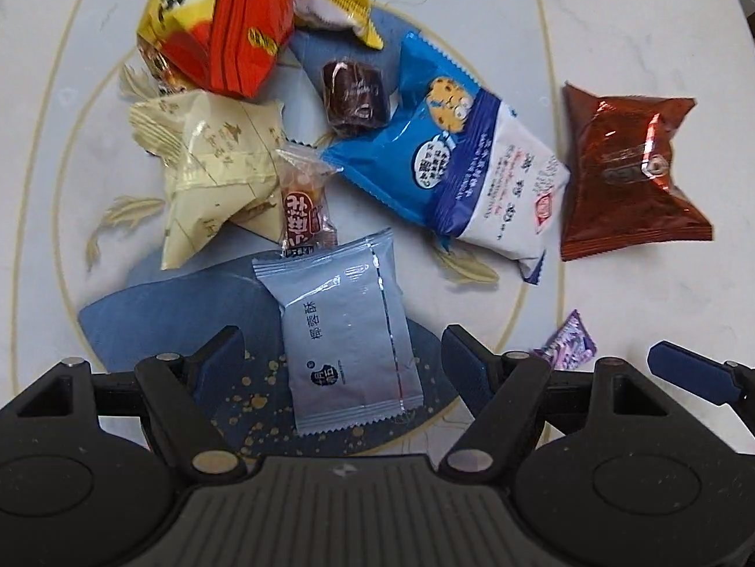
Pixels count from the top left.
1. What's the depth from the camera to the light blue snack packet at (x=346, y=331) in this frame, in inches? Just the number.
7.1
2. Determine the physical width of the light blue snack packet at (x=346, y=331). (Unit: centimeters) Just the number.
5.5
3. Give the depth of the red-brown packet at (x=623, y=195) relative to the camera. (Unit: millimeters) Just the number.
181
